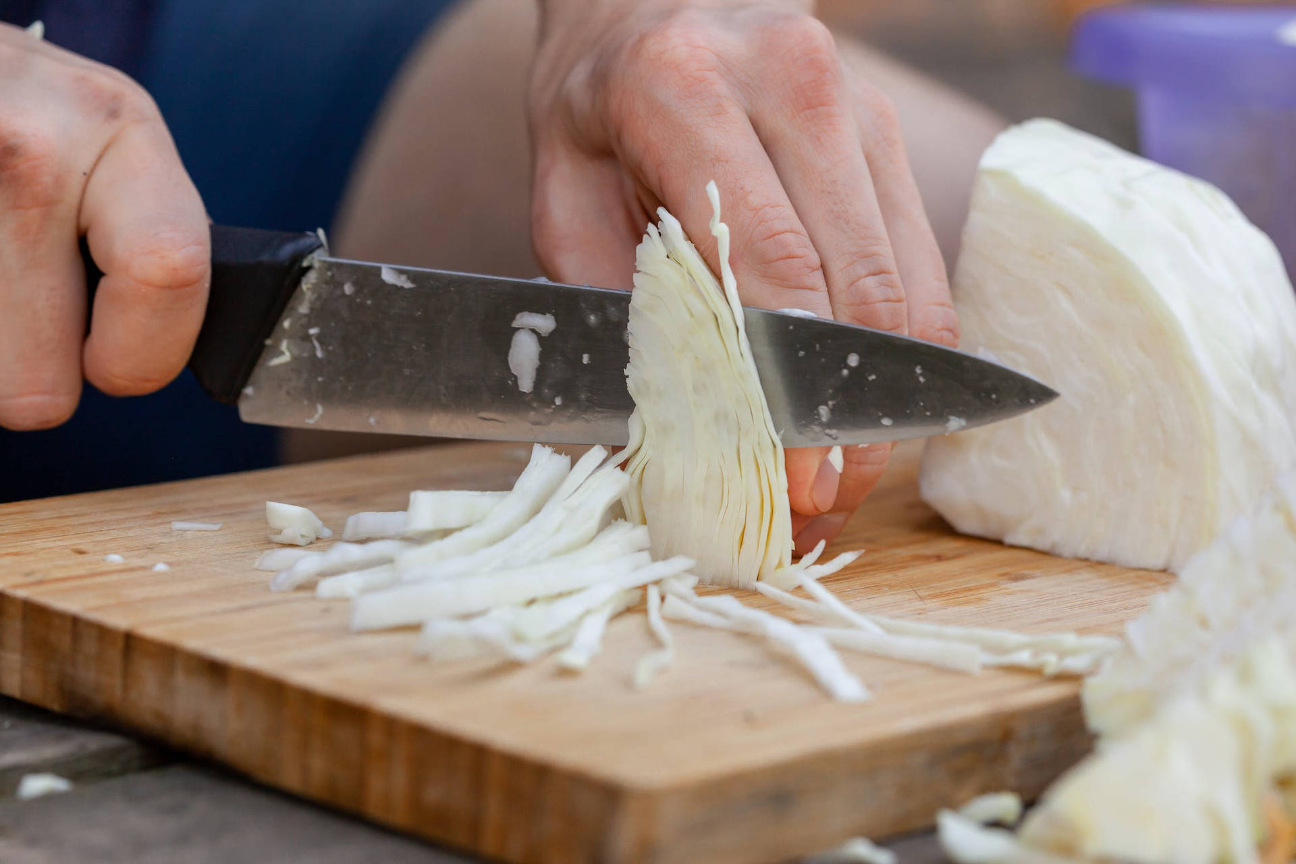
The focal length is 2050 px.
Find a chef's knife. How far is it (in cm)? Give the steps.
Pixel: (581, 397)
Edge pixels: (91, 287), (1047, 397)
Size in the image = sqrt((1047 - 91)**2 + (397 - 287)**2) = 962 px
Actual size ~ 24.0 cm
Distance = focal length * actual size / size in the image = 2050 * 24.0 / 962 = 51.1 cm
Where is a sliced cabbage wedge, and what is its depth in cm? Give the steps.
Pixel: (701, 415)
Edge pixels: (663, 208), (729, 582)
Size in the image = sqrt((729 - 663)**2 + (582 - 208)**2) = 380 px
Actual size ~ 9.0 cm
Distance = focal length * actual size / size in the image = 2050 * 9.0 / 380 = 48.6 cm
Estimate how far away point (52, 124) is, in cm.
49.3
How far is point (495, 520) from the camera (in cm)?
47.6
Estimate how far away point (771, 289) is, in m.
0.496
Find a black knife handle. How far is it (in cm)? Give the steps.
Pixel: (239, 301)
Edge pixels: (192, 368), (285, 233)
Size in the image = sqrt((285 - 192)**2 + (368 - 233)**2) = 164 px
Actual size ~ 4.1 cm
Distance = focal length * actual size / size in the image = 2050 * 4.1 / 164 = 51.2 cm
